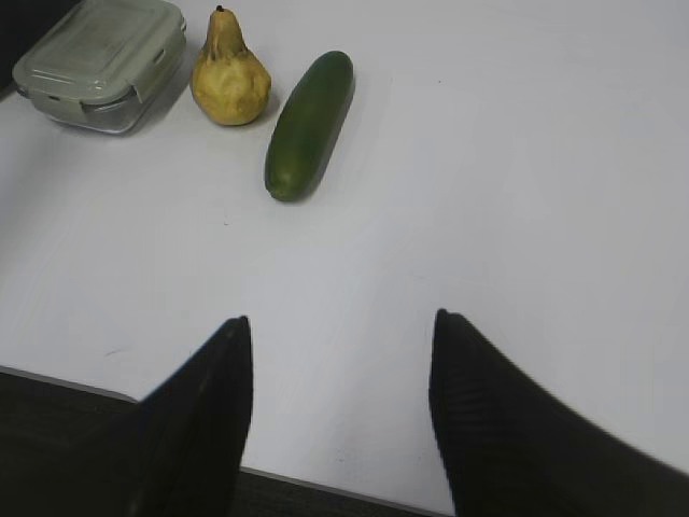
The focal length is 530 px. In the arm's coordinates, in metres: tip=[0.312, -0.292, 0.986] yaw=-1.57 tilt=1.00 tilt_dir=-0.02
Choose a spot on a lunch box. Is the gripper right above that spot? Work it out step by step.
Lunch box: at (100, 59)
Spot straight below the gripper: (323, 492)
Offset right in the picture ~ -0.183 m
Offset up in the picture ~ 0.319 m
Picture right, in the arm's axes = (cos(yaw), sin(yaw)) = (cos(-1.57), sin(-1.57)) = (0.001, -1.000)
Picture up, in the arm's axes = (-sin(yaw), cos(yaw)) = (1.000, 0.001)
Move = offset right * picture right + offset up * picture up = -0.183 * (0.001, -1.000) + 0.319 * (1.000, 0.001) = (0.319, 0.183) m
Goal = tip + move = (0.312, -0.292) + (0.319, 0.183) = (0.631, -0.109) m
Length of the move = sqrt(0.319**2 + 0.183**2) = 0.368 m
Lined up (within 0.02 m)? 0.368 >= 0.02, so no
